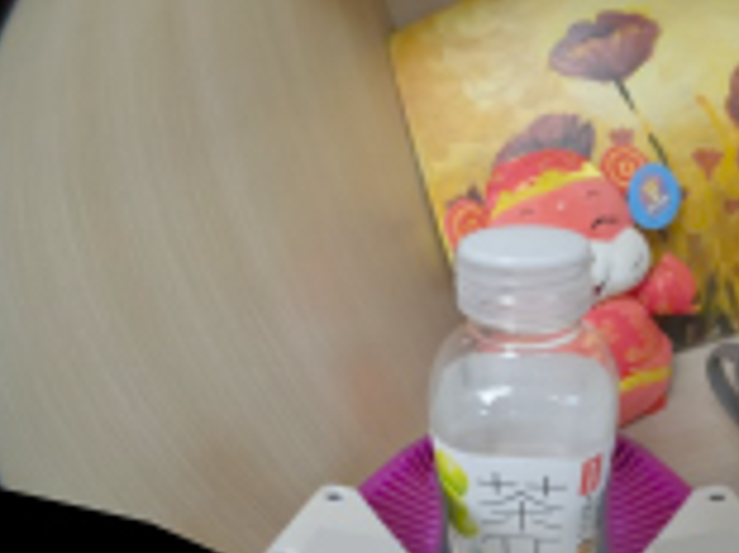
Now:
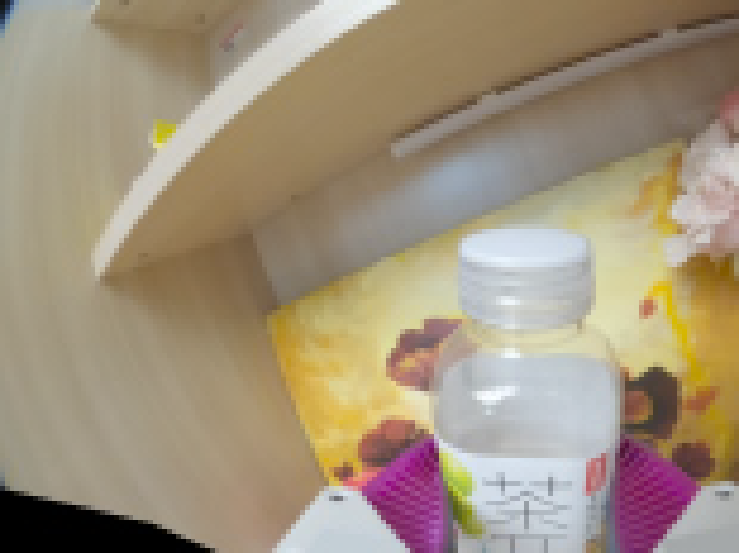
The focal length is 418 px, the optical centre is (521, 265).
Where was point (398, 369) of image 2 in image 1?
[564, 59]
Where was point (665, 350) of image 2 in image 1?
out of view
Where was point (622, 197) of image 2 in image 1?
out of view
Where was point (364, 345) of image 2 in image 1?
[523, 40]
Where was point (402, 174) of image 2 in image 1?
out of view
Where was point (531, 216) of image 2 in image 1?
out of view
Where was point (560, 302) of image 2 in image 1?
moved
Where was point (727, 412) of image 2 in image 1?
out of view
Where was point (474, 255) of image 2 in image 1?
moved
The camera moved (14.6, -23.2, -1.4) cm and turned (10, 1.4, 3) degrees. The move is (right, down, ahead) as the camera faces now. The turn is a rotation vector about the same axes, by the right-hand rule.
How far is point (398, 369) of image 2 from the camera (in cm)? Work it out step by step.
Match in image 1: (564, 59)
Lens distortion: too large to triangulate
Depth ≈ 39.8 cm
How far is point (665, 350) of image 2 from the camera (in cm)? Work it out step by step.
Match in image 1: out of view, so can't triangulate
Depth ≈ 34.9 cm
